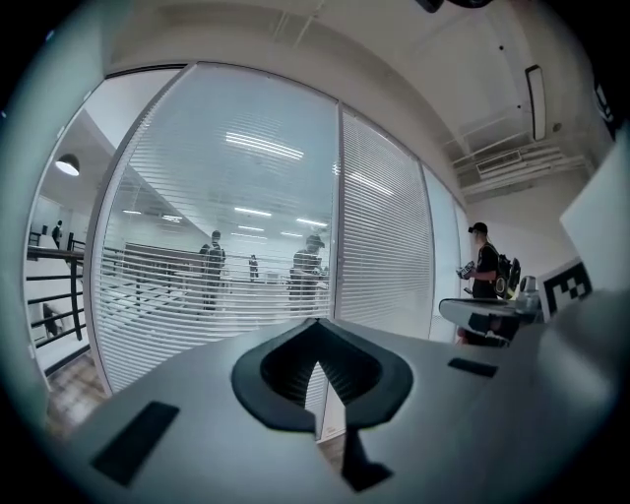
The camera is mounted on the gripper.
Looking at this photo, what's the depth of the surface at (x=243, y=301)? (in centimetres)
38 cm.
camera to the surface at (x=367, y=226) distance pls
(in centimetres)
59 cm.
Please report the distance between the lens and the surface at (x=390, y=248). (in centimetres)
64 cm.
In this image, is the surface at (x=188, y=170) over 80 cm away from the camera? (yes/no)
No.
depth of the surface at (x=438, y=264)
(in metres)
0.80 m.
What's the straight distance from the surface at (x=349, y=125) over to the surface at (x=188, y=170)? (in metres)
0.76 m.
